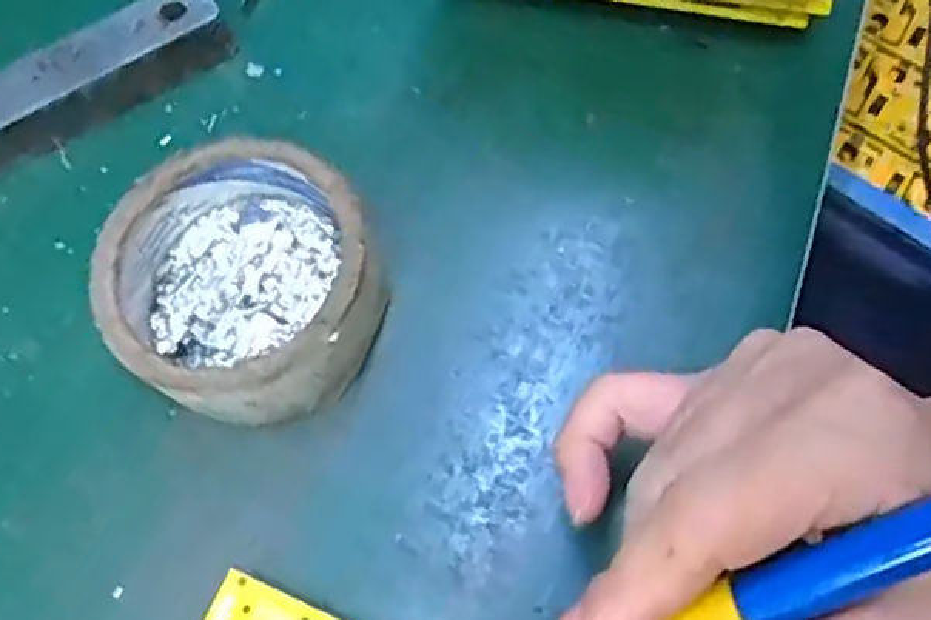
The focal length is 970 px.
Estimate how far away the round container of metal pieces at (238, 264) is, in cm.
32.2
